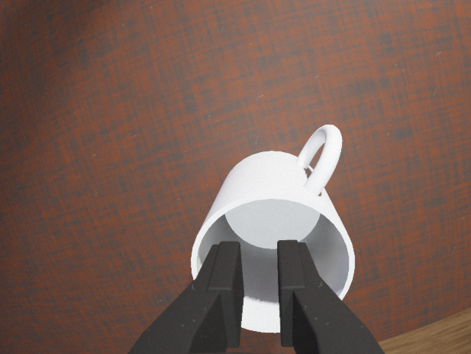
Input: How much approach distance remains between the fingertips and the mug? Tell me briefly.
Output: Still 14.4 cm.
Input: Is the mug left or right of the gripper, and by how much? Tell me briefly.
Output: Roughly 1.3 cm right for the mug.
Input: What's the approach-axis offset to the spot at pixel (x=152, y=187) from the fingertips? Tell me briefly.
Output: 15.0 cm more.
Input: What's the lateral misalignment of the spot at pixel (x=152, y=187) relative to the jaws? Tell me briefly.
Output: Best guess: 9.8 cm left.
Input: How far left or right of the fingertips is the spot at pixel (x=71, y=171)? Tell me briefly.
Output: Maybe 18.2 cm left.
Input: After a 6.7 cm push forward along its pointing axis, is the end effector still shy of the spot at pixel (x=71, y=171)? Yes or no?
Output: Yes.
